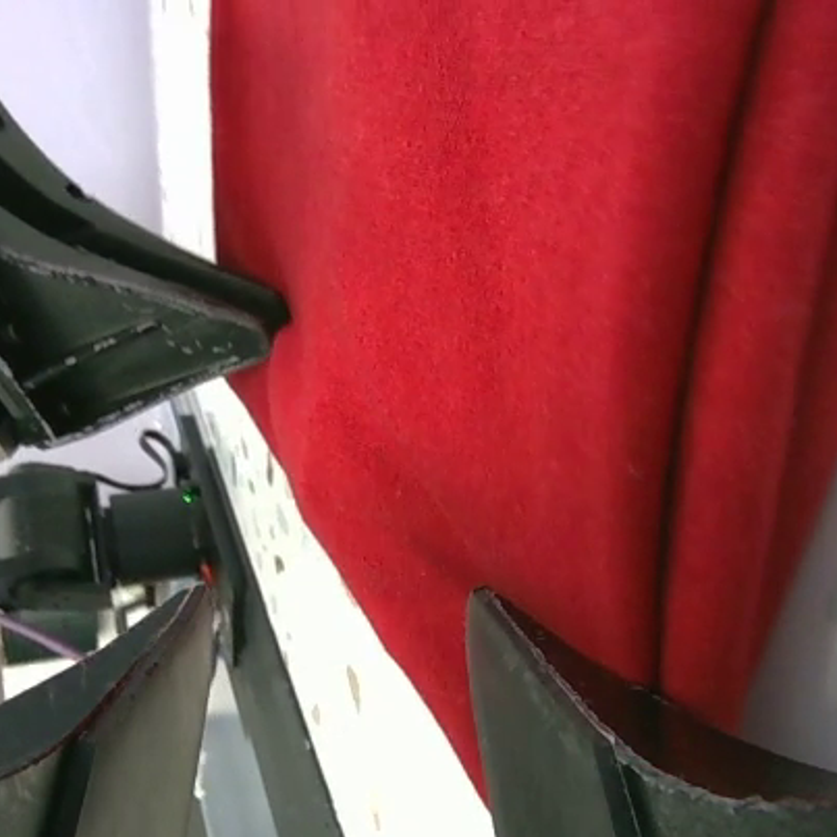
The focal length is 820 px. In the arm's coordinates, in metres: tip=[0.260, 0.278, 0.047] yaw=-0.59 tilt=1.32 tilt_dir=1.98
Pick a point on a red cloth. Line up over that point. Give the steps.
Red cloth: pixel (495, 271)
Where the gripper would land: (450, 594)
Offset right in the image ≈ 0.018 m
Offset up in the image ≈ 0.060 m
Image right, in the arm's axes = (cos(yaw), sin(yaw)) = (cos(-0.59), sin(-0.59)) = (0.831, -0.556)
Image up, in the arm's axes = (-sin(yaw), cos(yaw)) = (0.556, 0.831)
Move = offset right * image right + offset up * image up = 0.018 * (0.831, -0.556) + 0.060 * (0.556, 0.831) = (0.048, 0.040) m
Goal = tip + move = (0.260, 0.278) + (0.048, 0.040) = (0.308, 0.318) m
Distance to move = sqrt(0.048^2 + 0.040^2) = 0.062 m
Already lined up (within 0.02 m)? 0.062 >= 0.02, so no
